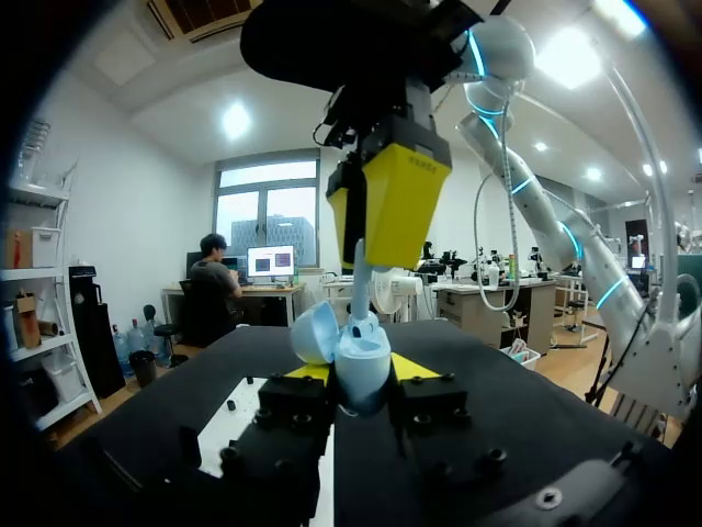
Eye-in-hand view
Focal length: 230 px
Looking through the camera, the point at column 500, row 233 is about 111 inches away.
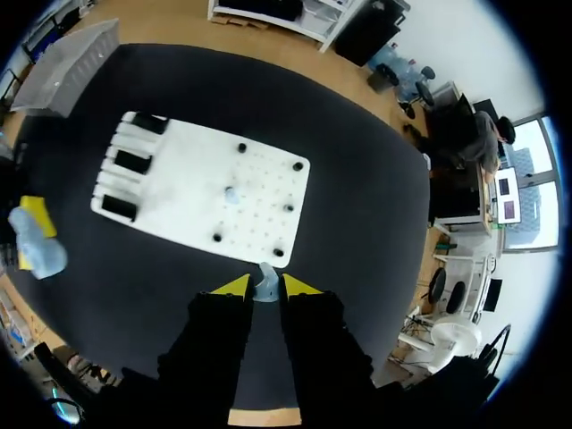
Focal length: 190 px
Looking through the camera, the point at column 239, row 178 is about 9 inches away.
